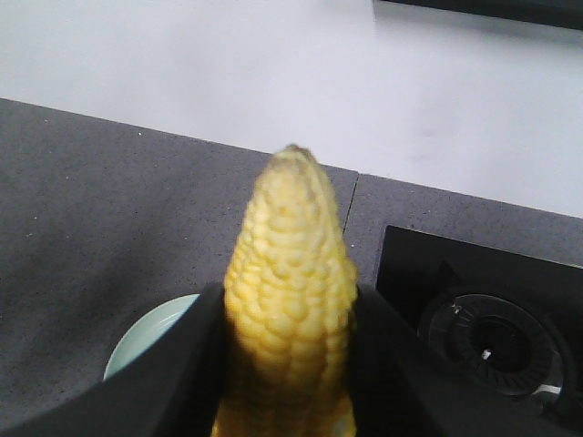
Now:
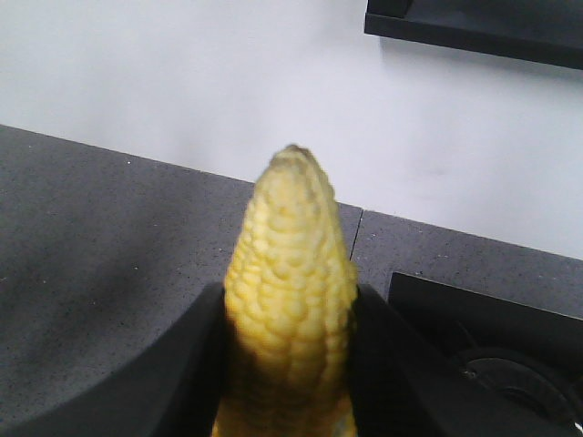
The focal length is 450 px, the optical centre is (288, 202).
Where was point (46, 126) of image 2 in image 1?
[60, 102]
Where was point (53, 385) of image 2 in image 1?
[81, 324]
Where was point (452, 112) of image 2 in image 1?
[438, 74]
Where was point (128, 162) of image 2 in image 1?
[139, 134]
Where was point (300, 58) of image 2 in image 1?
[299, 27]
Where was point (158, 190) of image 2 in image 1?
[167, 159]
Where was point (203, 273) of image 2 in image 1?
[213, 229]
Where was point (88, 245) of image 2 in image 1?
[106, 206]
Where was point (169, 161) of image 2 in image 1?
[177, 133]
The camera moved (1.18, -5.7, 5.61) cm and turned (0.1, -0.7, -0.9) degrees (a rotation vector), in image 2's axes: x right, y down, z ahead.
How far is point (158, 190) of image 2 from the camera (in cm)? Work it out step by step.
Match in image 1: (167, 159)
Lens distortion: small
Corrected for the turn = (167, 159) rotated by (-0.1, 0.7, 0.9) degrees = (174, 158)
Disparity in y = 158 - 190 = -32 px
Pixels from centre = 158 - 202 = -44 px
Depth = (focal length * move down - pixels from centre * move ahead) / disparity = (450 * (-5.7) - (-44) * 5.61) / (-32) = (-2565 - (-246.84)) / (-32) = -2318.16 / (-32) = 72.4 cm
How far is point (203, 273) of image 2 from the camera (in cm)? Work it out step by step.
Match in image 1: (213, 229)
Lens distortion: small
Corrected for the turn = (213, 229) rotated by (-0.1, 0.7, 0.9) degrees = (218, 229)
Disparity in y = 229 - 273 = -44 px
Pixels from centre = 229 - 202 = 27 px
Depth = (focal length * move down - pixels from centre * move ahead) / disparity = (450 * (-5.7) - 27 * 5.61) / (-44) = (-2565 - 151.47) / (-44) = -2716.47 / (-44) = 61.7 cm
